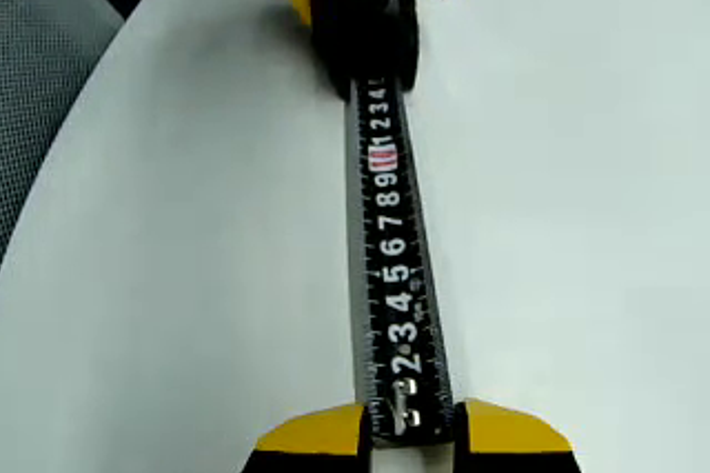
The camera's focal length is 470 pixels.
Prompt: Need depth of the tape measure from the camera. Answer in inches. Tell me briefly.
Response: The range from the camera to the tape measure is 4.7 in.

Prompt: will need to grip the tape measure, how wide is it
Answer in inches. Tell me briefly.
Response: The estimated width of the tape measure is 1.0 in.

